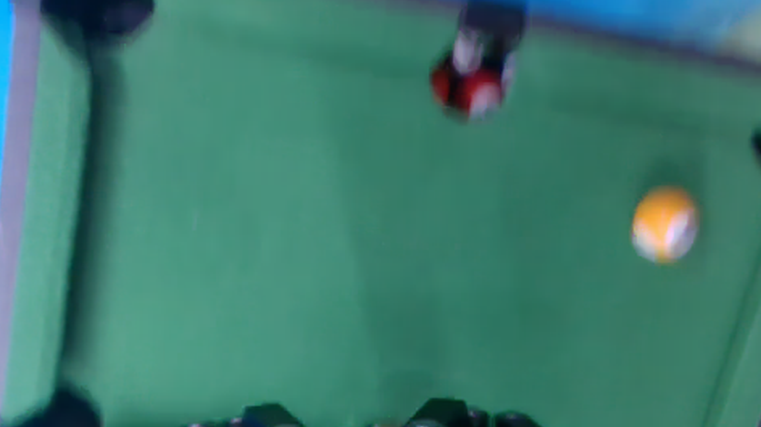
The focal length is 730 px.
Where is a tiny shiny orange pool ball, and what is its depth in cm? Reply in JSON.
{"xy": [666, 210], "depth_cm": 30.0}
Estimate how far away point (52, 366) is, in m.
0.295
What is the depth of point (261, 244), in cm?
30.7
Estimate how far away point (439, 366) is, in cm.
32.9
